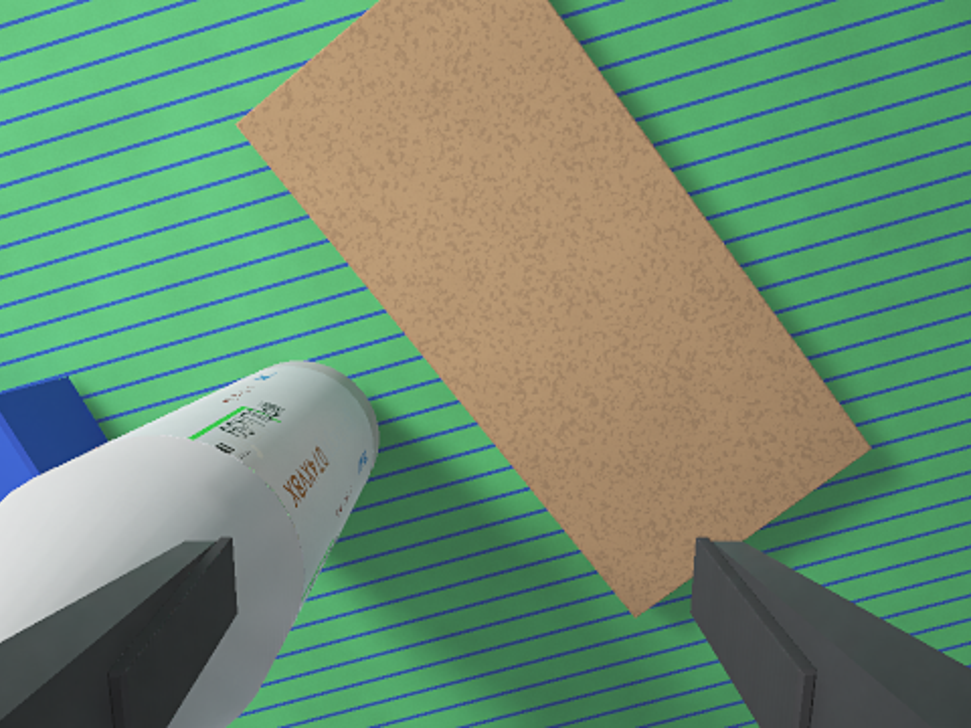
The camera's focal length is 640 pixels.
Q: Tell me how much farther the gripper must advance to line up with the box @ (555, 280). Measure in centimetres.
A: 13 cm.
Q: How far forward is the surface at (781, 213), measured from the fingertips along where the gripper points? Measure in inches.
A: 6 in.
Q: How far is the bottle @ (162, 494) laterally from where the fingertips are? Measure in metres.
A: Left: 0.06 m.
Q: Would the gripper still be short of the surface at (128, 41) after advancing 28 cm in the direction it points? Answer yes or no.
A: No.
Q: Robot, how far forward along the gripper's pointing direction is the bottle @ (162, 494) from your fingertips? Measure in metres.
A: 0.02 m.
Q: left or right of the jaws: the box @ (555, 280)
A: Right.
